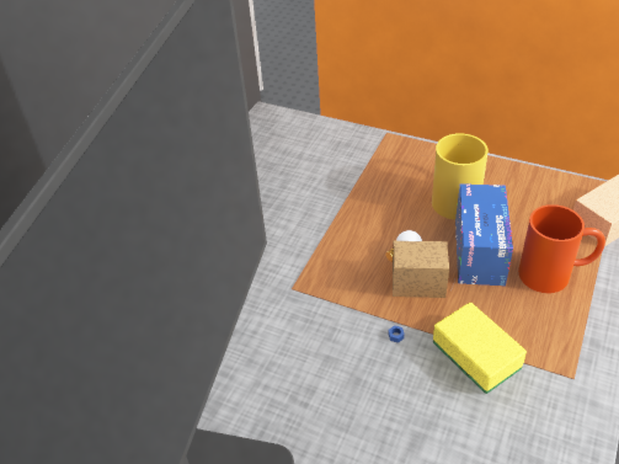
- dist the sponge at column 479, row 347 to the box at column 483, row 235? Roughly is fine. Spell it out.
- Sixteen centimetres
- dist point column 513, row 6 to point column 307, row 427? Roughly is fine. Spell it out.
- Ninety-one centimetres
- dist point column 398, row 249 to point column 471, row 280? Roughly is fine. Spell it out.
- Twelve centimetres
- dist point column 473, row 140 to point column 524, row 431? Roughly is fine. Spell it out.
- Forty-four centimetres
